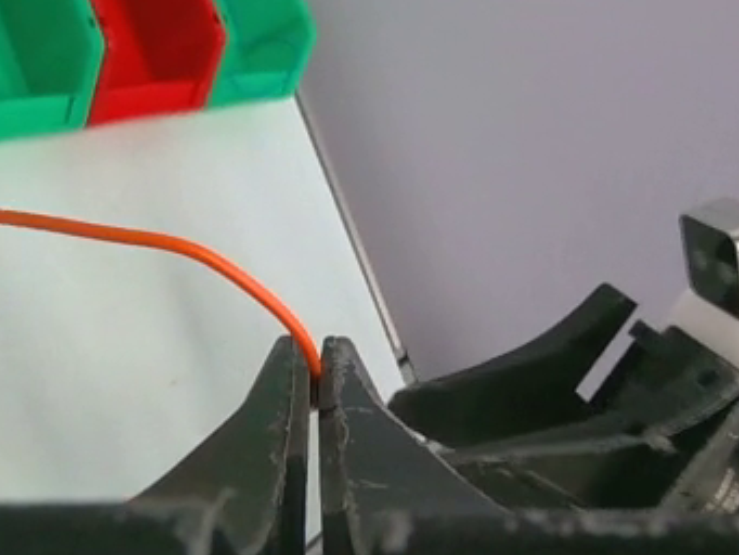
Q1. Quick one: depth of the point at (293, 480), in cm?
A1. 8.5

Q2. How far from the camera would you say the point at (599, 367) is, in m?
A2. 0.395

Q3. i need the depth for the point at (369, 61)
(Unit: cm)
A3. 85.9

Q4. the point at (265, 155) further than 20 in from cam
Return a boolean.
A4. True

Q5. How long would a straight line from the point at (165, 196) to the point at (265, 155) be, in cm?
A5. 13.5

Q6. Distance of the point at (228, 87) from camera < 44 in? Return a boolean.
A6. True

